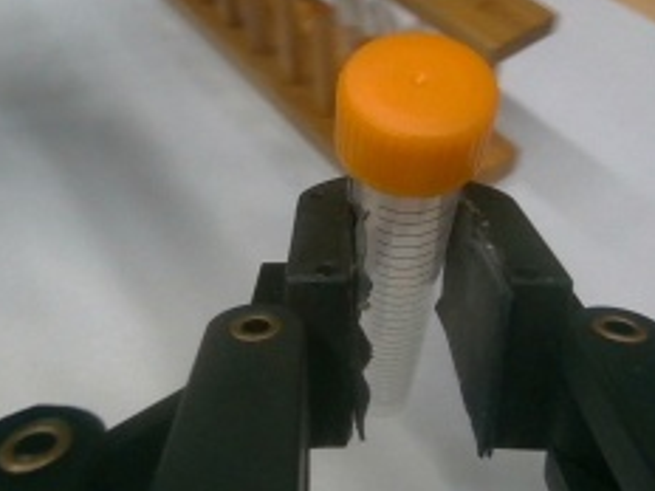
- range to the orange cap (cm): 6
